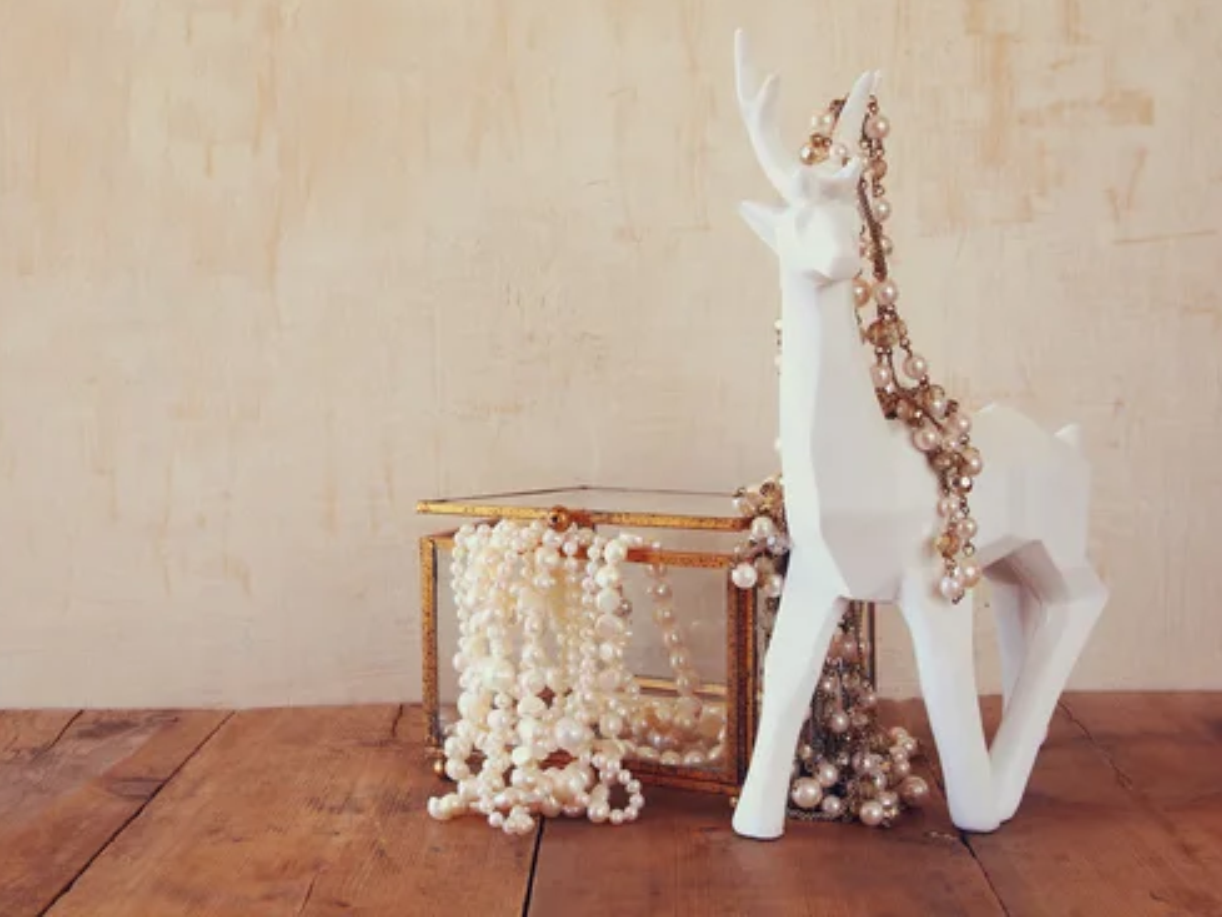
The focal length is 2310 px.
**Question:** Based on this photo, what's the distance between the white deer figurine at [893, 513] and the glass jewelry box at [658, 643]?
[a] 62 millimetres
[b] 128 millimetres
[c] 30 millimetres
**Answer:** [b] 128 millimetres

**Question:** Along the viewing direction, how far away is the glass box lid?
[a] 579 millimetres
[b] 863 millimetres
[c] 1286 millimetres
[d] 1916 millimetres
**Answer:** [b] 863 millimetres

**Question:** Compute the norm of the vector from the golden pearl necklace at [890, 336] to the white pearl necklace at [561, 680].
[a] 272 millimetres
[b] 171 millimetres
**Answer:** [b] 171 millimetres

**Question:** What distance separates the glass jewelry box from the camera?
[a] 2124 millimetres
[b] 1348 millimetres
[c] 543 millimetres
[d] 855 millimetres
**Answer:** [d] 855 millimetres

